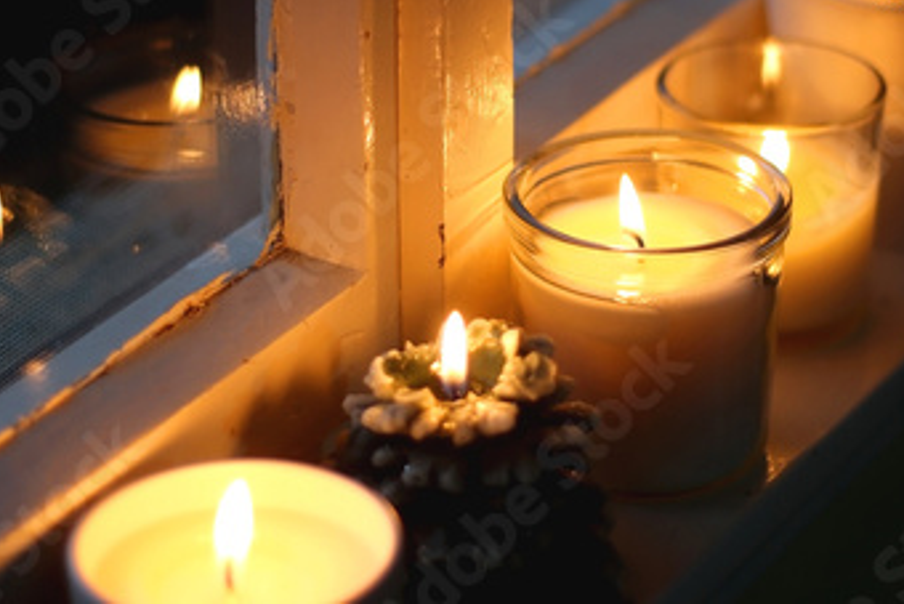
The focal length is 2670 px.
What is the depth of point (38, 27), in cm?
60.8
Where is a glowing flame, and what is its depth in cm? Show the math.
Position in the image: (235, 530)
Endpoints: (229, 586), (237, 477)
Size in the image = sqrt((237 - 229)**2 + (586 - 477)**2) = 109 px
Actual size ~ 2.3 cm
Distance from the camera = focal length * actual size / size in the image = 2670 * 2.3 / 109 = 56.3 cm
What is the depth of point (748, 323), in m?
0.651
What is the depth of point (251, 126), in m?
0.647
